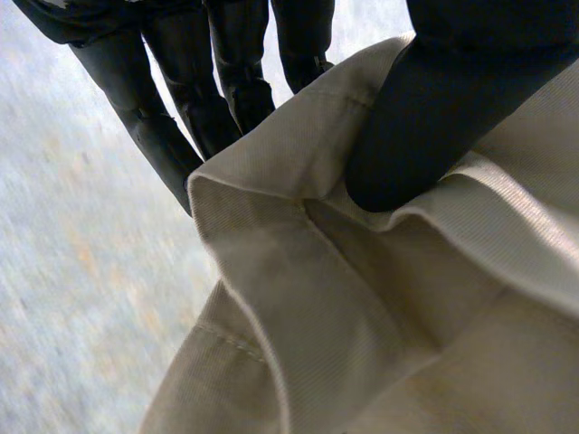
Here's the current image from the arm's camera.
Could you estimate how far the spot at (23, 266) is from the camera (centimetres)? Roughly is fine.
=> The depth is 58 cm.
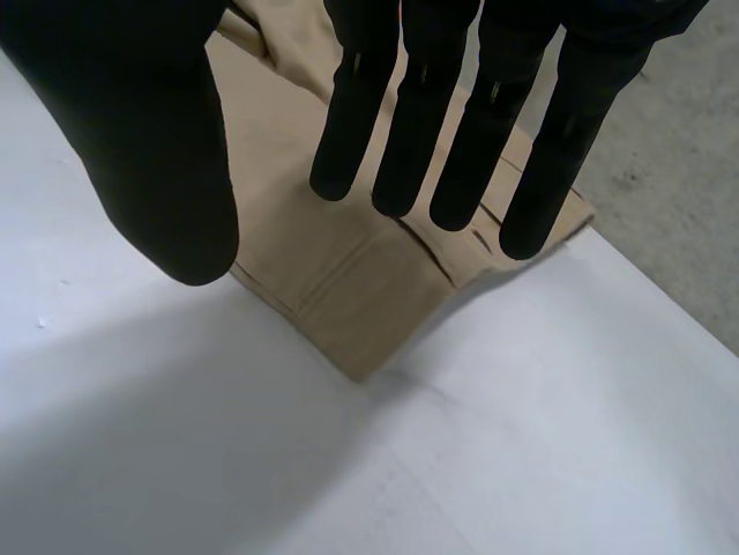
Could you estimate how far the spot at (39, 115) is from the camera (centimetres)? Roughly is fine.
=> The depth is 19 cm.
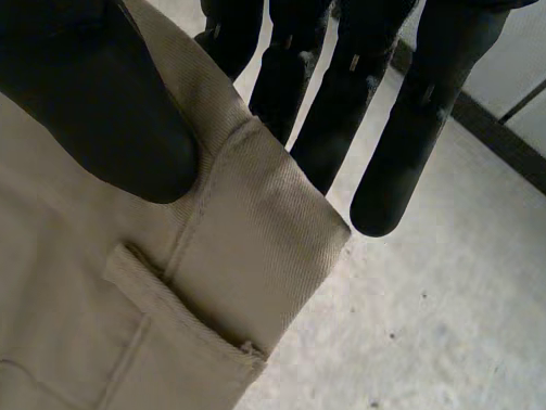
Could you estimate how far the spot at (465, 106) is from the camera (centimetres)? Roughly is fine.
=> The depth is 128 cm.
